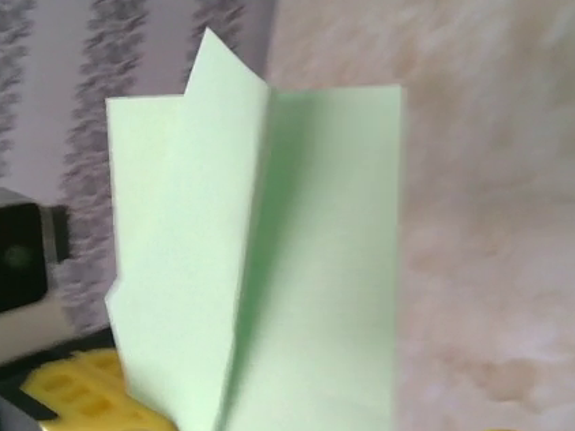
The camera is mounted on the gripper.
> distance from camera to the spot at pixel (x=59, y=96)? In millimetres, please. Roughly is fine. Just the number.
634
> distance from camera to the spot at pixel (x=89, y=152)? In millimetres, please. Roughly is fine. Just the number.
650
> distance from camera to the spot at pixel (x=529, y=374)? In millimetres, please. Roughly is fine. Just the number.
277
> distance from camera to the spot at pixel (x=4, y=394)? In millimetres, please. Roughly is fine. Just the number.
165
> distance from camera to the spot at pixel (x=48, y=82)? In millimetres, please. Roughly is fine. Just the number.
628
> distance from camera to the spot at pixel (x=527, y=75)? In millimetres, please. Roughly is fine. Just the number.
322
